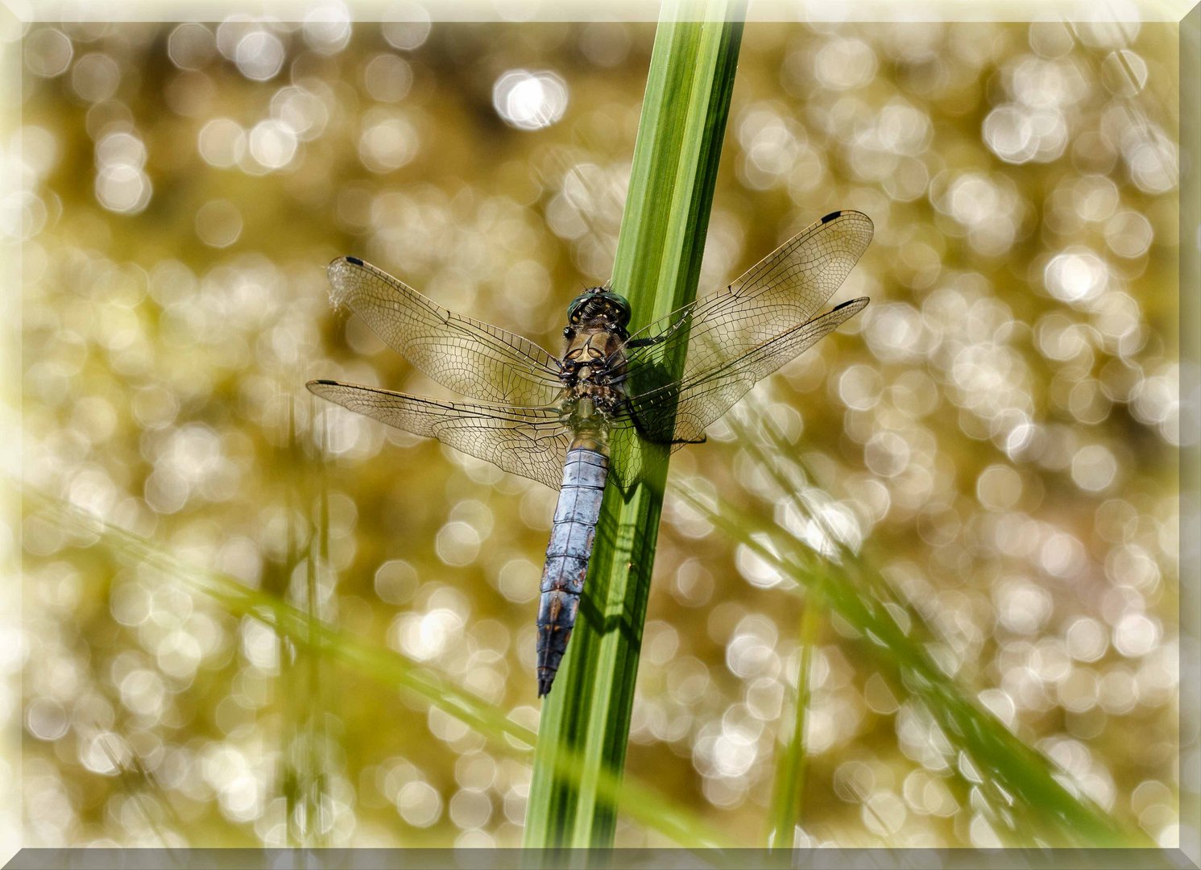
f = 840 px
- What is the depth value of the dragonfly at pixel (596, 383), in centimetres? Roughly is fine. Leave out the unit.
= 10
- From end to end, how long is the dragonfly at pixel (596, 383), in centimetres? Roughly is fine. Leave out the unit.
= 7
